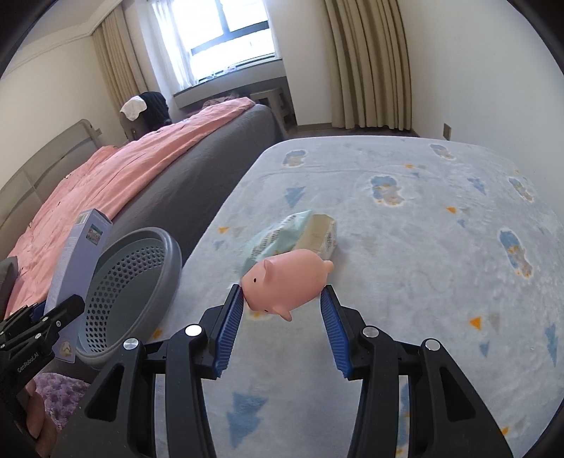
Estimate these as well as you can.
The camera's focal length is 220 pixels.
farther from camera: the spot at (294, 154) or the spot at (455, 309)?
The spot at (294, 154) is the more distant one.

How far back from the lens is the spot at (350, 189)?
Somewhere near 32.0 cm.

distance from camera to the spot at (197, 172)?
Its depth is about 58.9 cm.

What's the depth to the spot at (245, 227)?
About 30.6 cm from the camera.

Give me the depth of the spot at (198, 121).
Roughly 73.9 cm from the viewpoint.

Estimate the true distance between the spot at (345, 150) and the spot at (294, 154).
About 11.2 cm apart.

